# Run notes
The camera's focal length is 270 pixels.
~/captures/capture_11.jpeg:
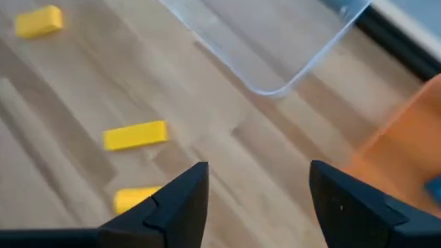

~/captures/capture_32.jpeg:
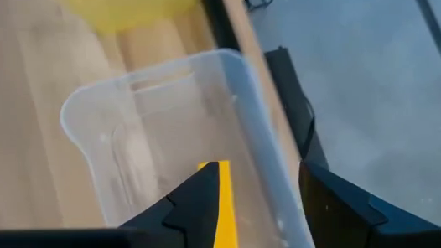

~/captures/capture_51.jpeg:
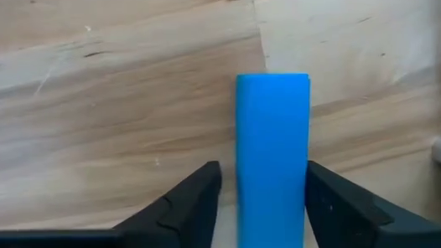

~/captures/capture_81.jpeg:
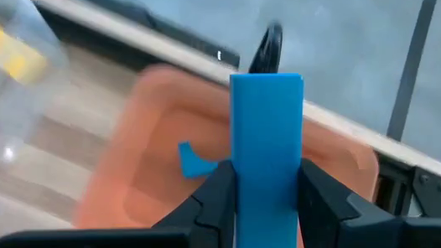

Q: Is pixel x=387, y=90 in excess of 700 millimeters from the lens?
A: Yes.
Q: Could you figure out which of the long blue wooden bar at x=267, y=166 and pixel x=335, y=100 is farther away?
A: pixel x=335, y=100
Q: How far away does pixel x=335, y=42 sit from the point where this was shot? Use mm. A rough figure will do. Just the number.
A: 1084
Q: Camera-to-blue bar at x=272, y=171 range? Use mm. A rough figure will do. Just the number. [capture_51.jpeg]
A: 91
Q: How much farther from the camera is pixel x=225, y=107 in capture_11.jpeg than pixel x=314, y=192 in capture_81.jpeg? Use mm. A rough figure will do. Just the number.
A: 248
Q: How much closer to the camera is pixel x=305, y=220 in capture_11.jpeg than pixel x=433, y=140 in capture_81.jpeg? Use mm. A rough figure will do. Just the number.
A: 707
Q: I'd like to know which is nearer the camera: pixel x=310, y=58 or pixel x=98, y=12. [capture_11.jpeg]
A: pixel x=310, y=58
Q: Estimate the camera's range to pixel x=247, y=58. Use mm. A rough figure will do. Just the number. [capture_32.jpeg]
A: 295
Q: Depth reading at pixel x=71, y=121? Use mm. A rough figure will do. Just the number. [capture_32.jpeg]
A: 267
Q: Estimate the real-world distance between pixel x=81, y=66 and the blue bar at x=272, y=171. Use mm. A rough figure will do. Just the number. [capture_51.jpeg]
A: 74
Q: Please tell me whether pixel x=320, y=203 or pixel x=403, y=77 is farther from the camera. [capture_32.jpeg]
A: pixel x=403, y=77
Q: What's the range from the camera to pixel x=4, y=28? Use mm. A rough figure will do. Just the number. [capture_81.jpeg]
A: 265
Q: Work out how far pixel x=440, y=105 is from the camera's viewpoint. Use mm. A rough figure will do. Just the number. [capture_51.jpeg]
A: 105
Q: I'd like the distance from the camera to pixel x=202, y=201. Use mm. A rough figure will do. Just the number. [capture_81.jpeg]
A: 72
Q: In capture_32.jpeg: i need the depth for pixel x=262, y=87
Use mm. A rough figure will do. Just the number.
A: 290
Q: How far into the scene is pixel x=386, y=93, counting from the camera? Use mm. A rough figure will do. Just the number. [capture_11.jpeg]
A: 281
